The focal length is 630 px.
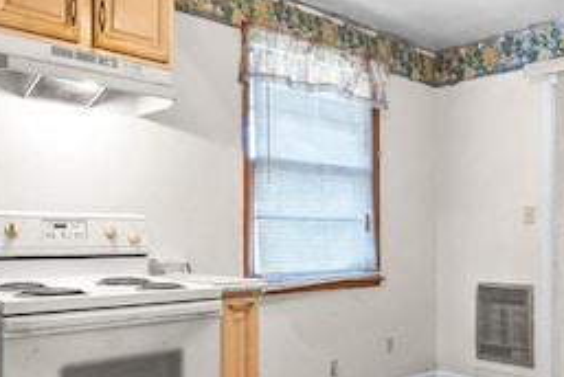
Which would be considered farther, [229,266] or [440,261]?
[440,261]

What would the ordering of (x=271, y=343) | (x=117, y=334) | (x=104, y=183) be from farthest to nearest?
(x=271, y=343) > (x=104, y=183) > (x=117, y=334)

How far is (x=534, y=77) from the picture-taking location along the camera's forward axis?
4.06 metres

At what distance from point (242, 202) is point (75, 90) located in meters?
1.11

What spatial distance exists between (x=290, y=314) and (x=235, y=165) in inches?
36.1

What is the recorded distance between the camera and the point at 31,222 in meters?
2.47

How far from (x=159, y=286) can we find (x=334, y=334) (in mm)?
1705

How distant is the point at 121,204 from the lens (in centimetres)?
282

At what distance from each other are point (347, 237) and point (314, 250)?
0.99ft

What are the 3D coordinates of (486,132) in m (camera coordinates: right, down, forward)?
(1.39, -0.37, 4.34)

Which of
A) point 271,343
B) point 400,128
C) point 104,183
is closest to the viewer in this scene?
point 104,183

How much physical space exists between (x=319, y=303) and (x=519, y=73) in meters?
2.01

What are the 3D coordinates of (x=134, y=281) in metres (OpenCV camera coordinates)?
(-0.59, 0.38, 2.49)

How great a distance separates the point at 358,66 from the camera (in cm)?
397

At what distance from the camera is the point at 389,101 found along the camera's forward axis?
13.9 ft

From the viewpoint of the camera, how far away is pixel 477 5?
3776 millimetres

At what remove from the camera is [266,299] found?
3.42 metres

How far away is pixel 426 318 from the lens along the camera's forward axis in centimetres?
442

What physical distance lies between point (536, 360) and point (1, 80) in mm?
3440

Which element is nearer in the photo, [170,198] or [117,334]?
[117,334]

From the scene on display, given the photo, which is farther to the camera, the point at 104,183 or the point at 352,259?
the point at 352,259

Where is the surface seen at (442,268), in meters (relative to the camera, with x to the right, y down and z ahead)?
(1.16, 0.59, 4.52)

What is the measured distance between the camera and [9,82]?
2432mm
